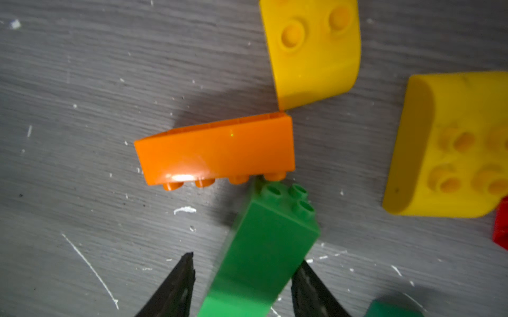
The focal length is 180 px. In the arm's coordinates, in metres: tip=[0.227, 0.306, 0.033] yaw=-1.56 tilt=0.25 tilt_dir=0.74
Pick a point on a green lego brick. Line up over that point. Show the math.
Green lego brick: at (274, 236)
Where the gripper would land: (245, 261)
Gap right in the picture ≈ 0.014 m
Gap up in the picture ≈ 0.025 m
Picture right, in the arm's axes = (cos(yaw), sin(yaw)) = (cos(-1.56), sin(-1.56)) = (0.011, -1.000)
Picture up, in the arm's axes = (-sin(yaw), cos(yaw)) = (1.000, 0.011)
Move = gap right × picture right + gap up × picture up = 0.014 × (0.011, -1.000) + 0.025 × (1.000, 0.011) = (0.025, -0.014) m
Target = tip + move = (0.227, 0.306) + (0.025, -0.014) = (0.252, 0.292) m
Distance to move = √(0.025² + (-0.014)²) = 0.029 m
Already lined up (within 0.02 m)? 0.029 ≥ 0.02, so no
